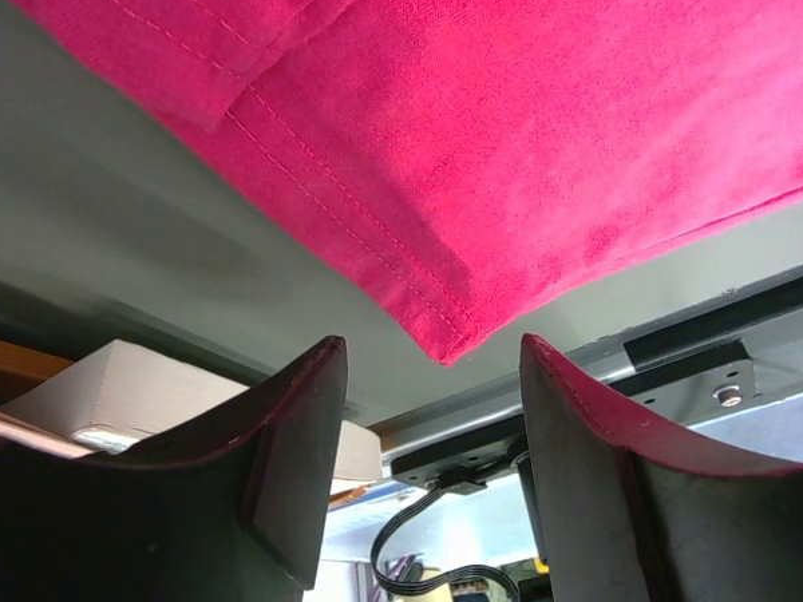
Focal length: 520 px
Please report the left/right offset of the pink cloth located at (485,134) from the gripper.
right: 0.5 in

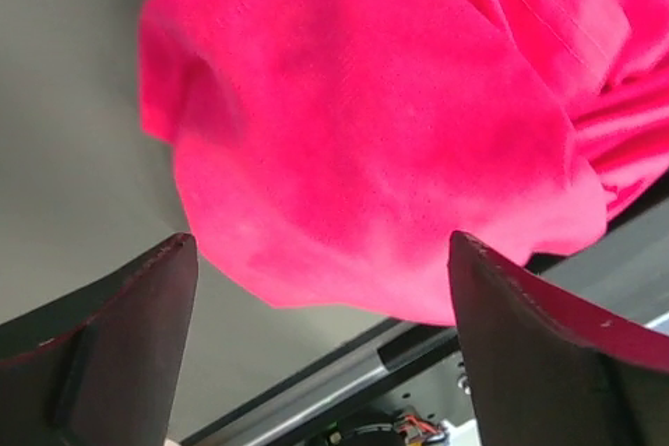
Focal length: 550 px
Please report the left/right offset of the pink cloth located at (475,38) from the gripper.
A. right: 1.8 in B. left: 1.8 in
A.

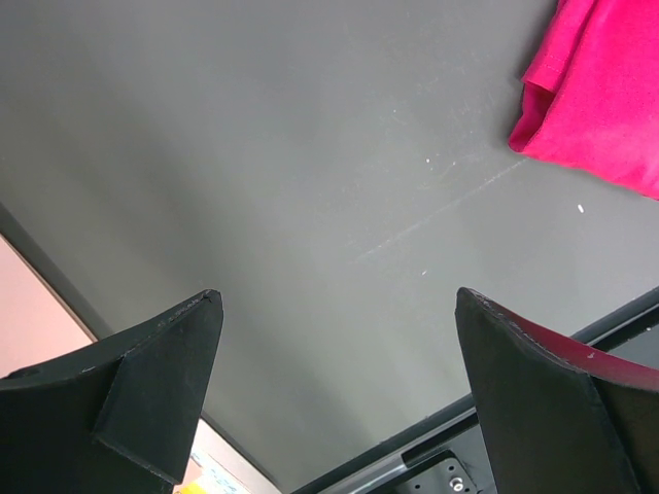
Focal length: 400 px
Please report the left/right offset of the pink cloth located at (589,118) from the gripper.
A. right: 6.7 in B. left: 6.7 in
A.

